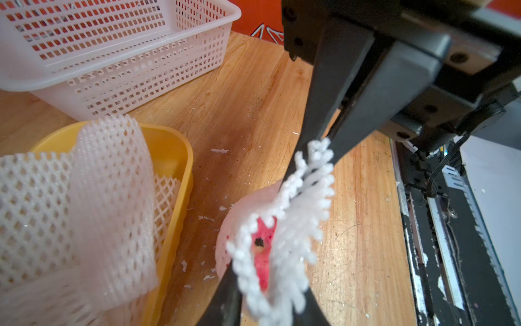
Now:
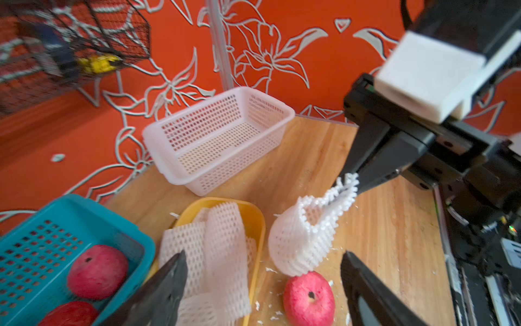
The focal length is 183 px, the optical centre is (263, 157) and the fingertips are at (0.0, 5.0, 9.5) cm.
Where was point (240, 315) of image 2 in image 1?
[133, 294]
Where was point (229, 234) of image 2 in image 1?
[115, 166]
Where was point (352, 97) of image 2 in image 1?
out of view
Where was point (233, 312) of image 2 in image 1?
[118, 294]
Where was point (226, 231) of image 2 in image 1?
[109, 162]
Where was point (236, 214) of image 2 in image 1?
[134, 136]
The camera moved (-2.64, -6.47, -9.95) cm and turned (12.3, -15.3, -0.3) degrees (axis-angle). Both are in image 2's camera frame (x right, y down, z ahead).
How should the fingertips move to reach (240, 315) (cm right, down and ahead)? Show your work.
Match in image 1: (133, 294)
Lens distortion: small
Without the rotation = (133, 294) rotated by (-12.3, 15.3, 0.3) degrees = (178, 338)
Shift in x = 178 - 240 = -62 px
Pixels from centre = 178 - 263 = -85 px
Depth = (focal length * move right - pixels from centre * move ahead) / shift = (183 * (-2.64) - (-85) * (-9.95)) / (-62) = (-483.12 - 845.75) / (-62) = -1328.87 / (-62) = 21.4 cm
Right of the camera: about -2.7 cm
Down from the camera: about 17.3 cm
From the fingertips = (right, down, depth) - fingertips = (-2.7, 17.3, 21.4) - (0.0, 5.0, 9.5) = (-2.7, 12.3, 11.9) cm
Between the fingers? no
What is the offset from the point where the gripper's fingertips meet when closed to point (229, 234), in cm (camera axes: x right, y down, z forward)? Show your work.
Match in image 1: (115, 166)
Lens distortion: small
Without the rotation = (115, 166) rotated by (-12.3, 15.3, 0.3) degrees = (180, 201)
Shift in x = 180 - 229 = -49 px
Pixels from centre = 180 - 263 = -83 px
Depth = (focal length * move right - pixels from centre * move ahead) / shift = (183 * (-2.64) - (-83) * (-9.95)) / (-49) = (-483.12 - 825.85) / (-49) = -1308.97 / (-49) = 26.7 cm
Right of the camera: about -5.0 cm
Down from the camera: about 10.5 cm
From the fingertips = (right, down, depth) - fingertips = (-5.0, 10.5, 26.7) - (0.0, 5.0, 9.5) = (-5.0, 5.5, 17.2) cm
Between the fingers? no
